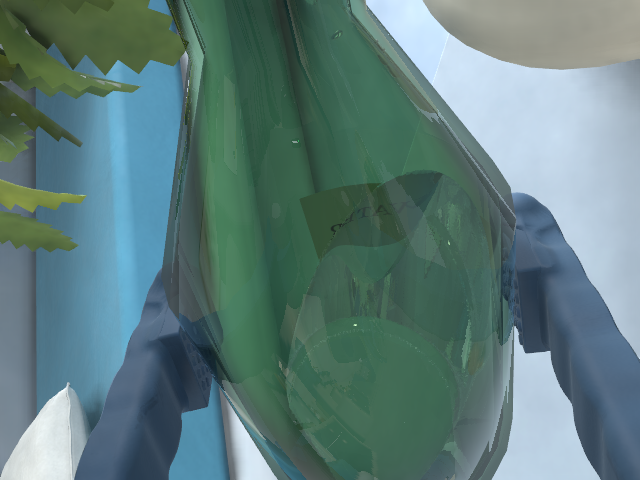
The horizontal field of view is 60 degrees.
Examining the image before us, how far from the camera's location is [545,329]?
13.6 cm

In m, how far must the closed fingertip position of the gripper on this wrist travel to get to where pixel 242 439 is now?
0.794

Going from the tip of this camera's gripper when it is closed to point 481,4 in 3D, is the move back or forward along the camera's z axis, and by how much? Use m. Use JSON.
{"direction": "forward", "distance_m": 0.052}

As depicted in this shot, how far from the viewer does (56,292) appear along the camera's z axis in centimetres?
134.1

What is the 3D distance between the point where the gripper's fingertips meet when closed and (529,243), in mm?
57

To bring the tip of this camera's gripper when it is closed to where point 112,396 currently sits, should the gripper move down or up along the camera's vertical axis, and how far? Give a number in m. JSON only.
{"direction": "down", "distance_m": 0.024}

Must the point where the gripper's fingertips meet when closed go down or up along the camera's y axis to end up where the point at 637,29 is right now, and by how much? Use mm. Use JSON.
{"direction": "up", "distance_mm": 82}

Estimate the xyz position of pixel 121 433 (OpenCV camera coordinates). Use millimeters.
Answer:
(-40, 39, 113)

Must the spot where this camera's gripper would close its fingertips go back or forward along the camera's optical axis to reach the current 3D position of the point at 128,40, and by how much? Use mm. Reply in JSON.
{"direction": "forward", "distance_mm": 62}

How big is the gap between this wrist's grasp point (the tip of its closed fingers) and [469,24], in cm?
13.6

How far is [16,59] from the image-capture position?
0.788ft

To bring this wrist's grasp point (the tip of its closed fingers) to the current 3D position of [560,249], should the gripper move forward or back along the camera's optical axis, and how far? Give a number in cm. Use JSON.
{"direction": "back", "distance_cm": 3.7}

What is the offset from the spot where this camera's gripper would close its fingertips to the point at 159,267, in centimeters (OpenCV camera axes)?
(-28.6, 3.6, 78.5)

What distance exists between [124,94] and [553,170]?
0.919m

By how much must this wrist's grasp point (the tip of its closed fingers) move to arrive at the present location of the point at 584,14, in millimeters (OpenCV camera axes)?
(84, -90, 19)

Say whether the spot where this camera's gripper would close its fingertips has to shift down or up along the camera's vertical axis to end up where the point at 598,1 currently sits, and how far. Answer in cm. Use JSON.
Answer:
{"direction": "up", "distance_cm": 9.3}

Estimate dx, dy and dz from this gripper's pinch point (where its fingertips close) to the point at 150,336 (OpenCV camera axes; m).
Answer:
(-0.053, 0.014, -0.031)

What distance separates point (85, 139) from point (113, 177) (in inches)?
10.00

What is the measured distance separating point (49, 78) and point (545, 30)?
0.688 ft

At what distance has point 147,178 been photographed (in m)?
1.020
